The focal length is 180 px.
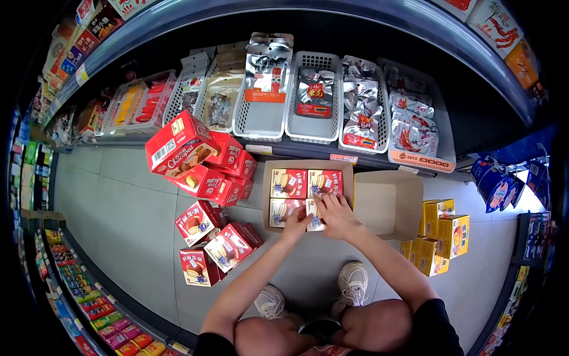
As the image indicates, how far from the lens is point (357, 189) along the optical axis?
2.102 ft

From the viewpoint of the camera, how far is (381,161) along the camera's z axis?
43.2 cm

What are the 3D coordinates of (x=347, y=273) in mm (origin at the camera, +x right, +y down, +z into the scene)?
(198, 303, 506)

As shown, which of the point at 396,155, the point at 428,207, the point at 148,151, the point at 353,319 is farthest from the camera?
the point at 428,207

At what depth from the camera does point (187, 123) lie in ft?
0.867

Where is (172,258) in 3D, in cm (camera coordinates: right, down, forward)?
(-45.7, 32.4, 59.1)

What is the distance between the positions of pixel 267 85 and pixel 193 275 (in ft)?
1.808

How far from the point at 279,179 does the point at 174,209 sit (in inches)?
17.46

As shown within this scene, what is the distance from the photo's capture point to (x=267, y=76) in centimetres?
42.4

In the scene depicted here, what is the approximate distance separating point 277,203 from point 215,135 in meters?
0.273

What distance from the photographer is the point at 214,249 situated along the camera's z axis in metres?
0.413

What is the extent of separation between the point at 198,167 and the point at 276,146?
0.204 meters

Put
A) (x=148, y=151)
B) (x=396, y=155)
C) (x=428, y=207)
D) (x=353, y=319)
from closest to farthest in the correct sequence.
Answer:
(x=353, y=319)
(x=148, y=151)
(x=396, y=155)
(x=428, y=207)

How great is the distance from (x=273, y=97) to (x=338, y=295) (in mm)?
671

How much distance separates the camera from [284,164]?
545mm

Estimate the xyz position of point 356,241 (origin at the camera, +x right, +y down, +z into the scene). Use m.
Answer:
(0.141, 0.125, 0.325)

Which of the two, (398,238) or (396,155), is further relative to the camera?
(398,238)

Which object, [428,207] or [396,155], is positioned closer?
[396,155]

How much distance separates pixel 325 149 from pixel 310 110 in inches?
4.62

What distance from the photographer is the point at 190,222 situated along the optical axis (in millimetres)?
426

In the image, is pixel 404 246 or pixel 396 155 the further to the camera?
pixel 404 246

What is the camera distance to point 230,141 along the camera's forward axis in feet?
1.199

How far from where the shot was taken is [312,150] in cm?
44.9
